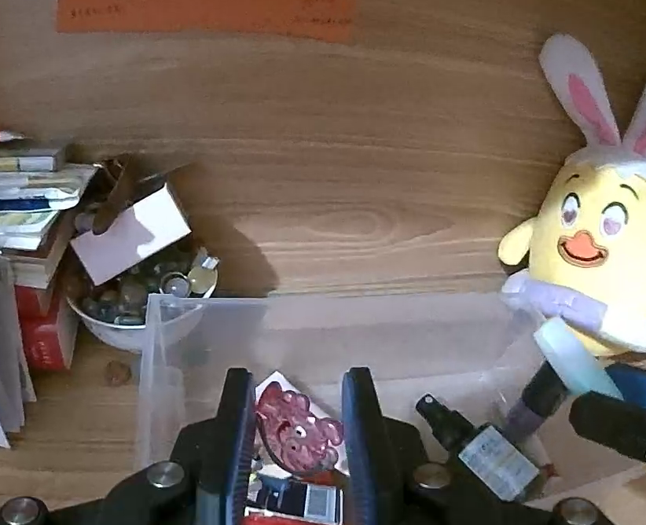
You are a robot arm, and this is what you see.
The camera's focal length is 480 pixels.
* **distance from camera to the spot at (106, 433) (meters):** 0.27
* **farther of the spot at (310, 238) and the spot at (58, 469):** spot at (310, 238)
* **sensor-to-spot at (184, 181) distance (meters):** 0.35
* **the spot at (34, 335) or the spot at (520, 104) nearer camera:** spot at (34, 335)
